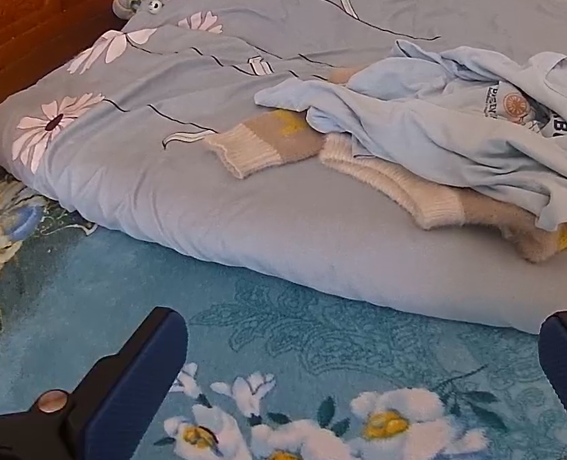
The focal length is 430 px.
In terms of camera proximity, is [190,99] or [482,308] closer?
[482,308]

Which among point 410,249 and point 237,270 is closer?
point 410,249

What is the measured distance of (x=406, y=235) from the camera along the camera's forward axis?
33.8cm

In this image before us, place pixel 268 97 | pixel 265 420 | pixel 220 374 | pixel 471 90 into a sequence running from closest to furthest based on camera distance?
pixel 265 420
pixel 220 374
pixel 471 90
pixel 268 97

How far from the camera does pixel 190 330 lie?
1.164ft

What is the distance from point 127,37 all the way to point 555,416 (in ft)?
2.62

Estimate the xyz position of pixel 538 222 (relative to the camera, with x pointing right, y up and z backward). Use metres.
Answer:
(0.186, 0.002, -0.274)

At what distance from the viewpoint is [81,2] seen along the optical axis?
2.867ft

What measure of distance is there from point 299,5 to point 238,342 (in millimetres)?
590

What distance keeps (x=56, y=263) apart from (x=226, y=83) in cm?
32.7

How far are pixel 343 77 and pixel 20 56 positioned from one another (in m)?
0.78

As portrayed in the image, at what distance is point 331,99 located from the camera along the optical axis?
1.377ft

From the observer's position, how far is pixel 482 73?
1.308 ft

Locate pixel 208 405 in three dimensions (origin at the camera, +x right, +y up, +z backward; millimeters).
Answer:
(-61, -134, -306)

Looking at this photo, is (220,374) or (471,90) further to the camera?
(471,90)

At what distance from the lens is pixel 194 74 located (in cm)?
56.3

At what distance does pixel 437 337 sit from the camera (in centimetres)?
31.6

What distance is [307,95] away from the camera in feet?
1.47

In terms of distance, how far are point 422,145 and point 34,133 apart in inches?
18.83

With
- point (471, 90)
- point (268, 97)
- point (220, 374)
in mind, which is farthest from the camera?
point (268, 97)

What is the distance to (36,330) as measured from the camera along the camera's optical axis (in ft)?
1.19

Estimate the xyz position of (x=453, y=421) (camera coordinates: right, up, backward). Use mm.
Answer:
(114, -140, -263)

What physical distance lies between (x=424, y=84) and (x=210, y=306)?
32.4cm
